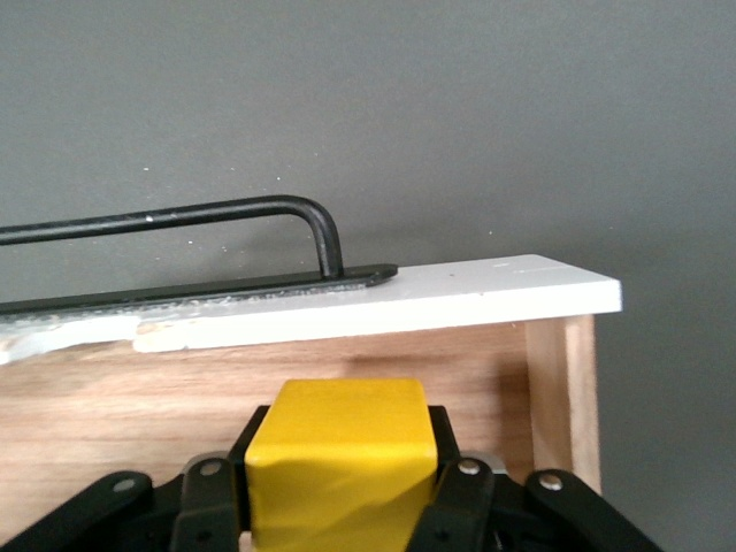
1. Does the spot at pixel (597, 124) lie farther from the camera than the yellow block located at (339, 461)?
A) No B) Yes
B
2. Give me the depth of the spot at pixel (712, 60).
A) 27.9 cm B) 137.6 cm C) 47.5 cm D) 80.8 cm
A
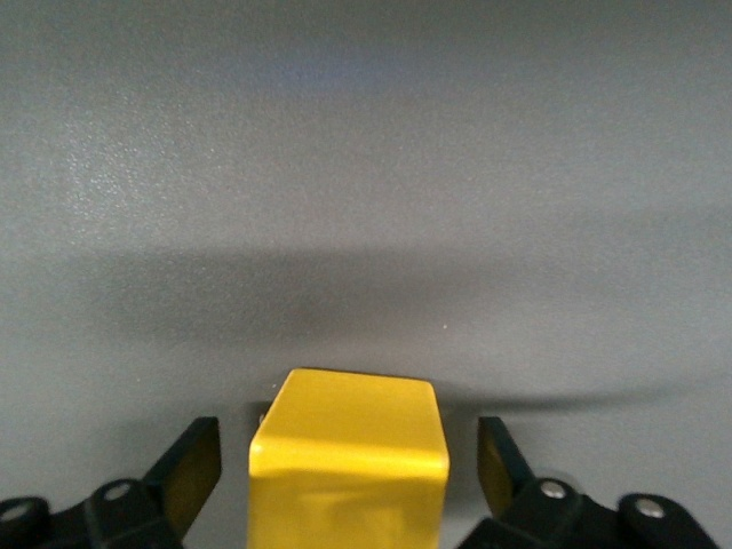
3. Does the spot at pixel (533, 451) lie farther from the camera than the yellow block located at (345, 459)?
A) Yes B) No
A
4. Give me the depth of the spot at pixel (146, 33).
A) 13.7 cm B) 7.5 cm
A
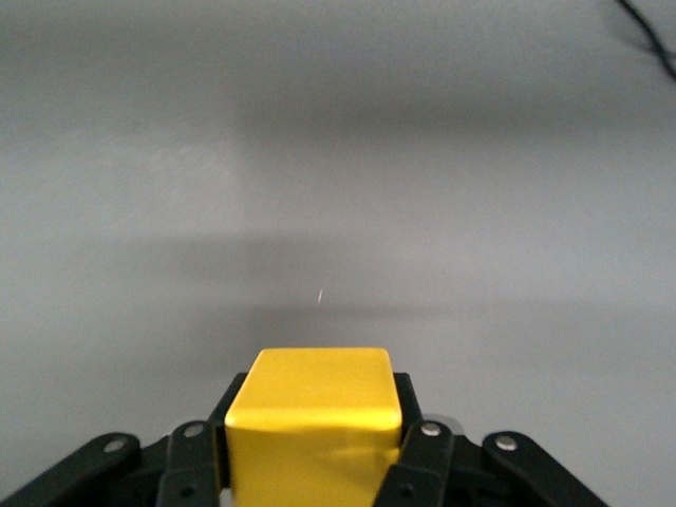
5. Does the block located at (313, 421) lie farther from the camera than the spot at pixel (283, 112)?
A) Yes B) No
B
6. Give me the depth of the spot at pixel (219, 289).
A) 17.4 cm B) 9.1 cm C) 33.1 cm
C
